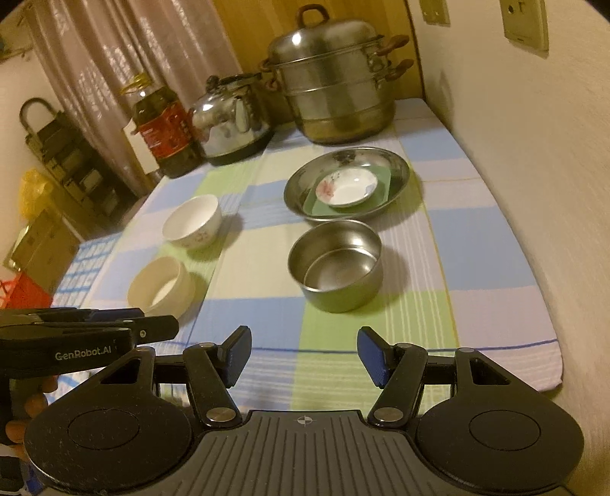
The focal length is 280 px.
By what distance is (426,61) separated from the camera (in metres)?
0.560

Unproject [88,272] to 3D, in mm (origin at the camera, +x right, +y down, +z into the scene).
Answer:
(-1176, 45, 1226)

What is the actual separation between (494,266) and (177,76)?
1944 mm

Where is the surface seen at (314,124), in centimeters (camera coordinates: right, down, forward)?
(2.2, -31.2, 58.9)

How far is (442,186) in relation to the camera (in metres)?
0.424

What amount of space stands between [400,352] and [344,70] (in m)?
0.564

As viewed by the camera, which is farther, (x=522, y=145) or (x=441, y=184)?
(x=441, y=184)

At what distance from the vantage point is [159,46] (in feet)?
3.988

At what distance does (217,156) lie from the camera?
731 mm

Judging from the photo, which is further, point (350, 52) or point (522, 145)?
point (350, 52)

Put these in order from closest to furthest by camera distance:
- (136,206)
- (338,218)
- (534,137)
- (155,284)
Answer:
(534,137) < (338,218) < (155,284) < (136,206)

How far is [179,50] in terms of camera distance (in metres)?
1.282

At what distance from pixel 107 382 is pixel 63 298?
1711mm

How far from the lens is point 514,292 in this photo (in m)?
0.268

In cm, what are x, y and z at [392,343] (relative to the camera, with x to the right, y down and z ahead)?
(9.4, 8.4, 28.5)

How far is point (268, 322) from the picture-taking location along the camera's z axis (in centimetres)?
35.5

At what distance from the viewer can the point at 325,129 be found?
1.912ft

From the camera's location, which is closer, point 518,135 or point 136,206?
point 518,135

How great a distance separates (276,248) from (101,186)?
245.5cm

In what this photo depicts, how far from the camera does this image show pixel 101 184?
200.6 cm

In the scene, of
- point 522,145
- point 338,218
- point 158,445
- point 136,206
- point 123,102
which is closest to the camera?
point 158,445

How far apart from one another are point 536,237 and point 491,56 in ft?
0.815

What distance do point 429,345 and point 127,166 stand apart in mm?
2559
